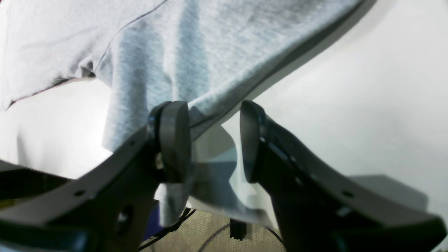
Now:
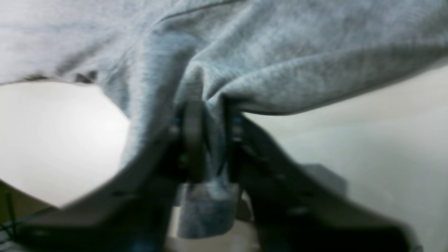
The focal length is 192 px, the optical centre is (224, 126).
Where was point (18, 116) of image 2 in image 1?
[50, 113]
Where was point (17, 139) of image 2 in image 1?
[50, 132]
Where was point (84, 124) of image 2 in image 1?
[93, 110]
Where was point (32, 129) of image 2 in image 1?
[59, 121]
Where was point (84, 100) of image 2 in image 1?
[92, 90]
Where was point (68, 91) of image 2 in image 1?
[82, 85]
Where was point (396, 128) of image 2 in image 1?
[316, 61]
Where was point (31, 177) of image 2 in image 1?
[59, 161]
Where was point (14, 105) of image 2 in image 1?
[47, 105]
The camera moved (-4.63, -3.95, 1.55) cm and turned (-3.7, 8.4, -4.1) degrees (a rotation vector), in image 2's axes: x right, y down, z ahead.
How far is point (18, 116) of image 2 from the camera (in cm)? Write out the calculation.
In image 1: (50, 113)
Lens distortion: small
Corrected for the turn = (50, 113) rotated by (3.7, -8.4, 4.1) degrees = (-10, 81)
Parallax in y = 81 - 116 = -35 px
Pixels from centre = 81 - 126 = -45 px
Depth = (focal length * move down - pixels from centre * move ahead) / parallax = (192 * (-3.95) - (-45) * 1.55) / (-35) = (-758.4 - (-69.75)) / (-35) = -688.65 / (-35) = 19.7 cm
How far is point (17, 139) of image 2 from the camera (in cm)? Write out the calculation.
In image 1: (50, 132)
Lens distortion: small
Corrected for the turn = (50, 132) rotated by (3.7, -8.4, 4.1) degrees = (-10, 104)
Parallax in y = 104 - 139 = -35 px
Pixels from centre = 104 - 126 = -22 px
Depth = (focal length * move down - pixels from centre * move ahead) / parallax = (192 * (-3.95) - (-22) * 1.55) / (-35) = (-758.4 - (-34.1)) / (-35) = -724.3 / (-35) = 20.7 cm
